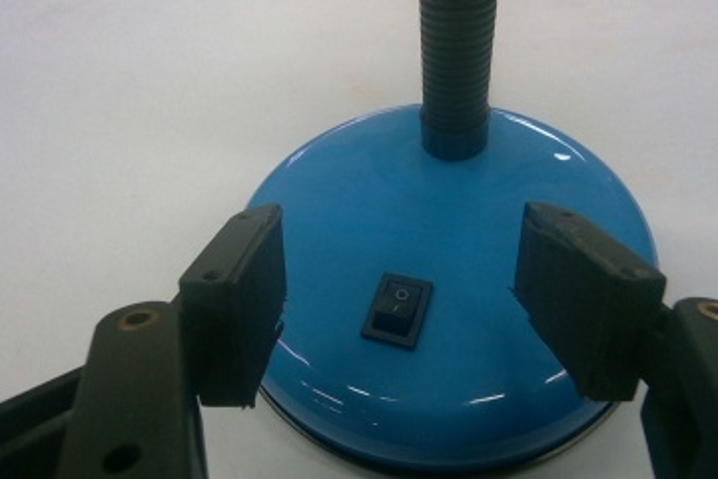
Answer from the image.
- true width of the black rocker switch seen at (401, 298): 1.4 cm
